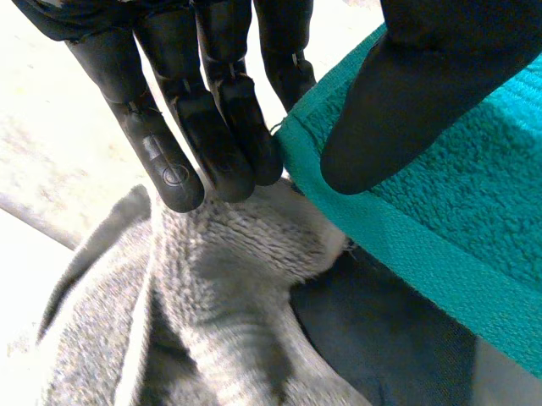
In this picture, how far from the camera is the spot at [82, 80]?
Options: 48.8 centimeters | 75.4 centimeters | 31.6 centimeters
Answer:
48.8 centimeters
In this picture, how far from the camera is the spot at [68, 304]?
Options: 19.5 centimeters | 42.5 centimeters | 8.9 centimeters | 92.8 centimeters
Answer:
19.5 centimeters
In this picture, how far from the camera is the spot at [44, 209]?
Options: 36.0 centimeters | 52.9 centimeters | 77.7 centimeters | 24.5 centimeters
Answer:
52.9 centimeters
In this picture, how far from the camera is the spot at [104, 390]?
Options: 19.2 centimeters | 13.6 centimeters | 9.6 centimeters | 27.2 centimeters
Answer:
13.6 centimeters
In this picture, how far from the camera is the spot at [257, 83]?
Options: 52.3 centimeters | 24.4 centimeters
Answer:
52.3 centimeters
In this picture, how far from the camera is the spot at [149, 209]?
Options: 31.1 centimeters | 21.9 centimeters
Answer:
21.9 centimeters
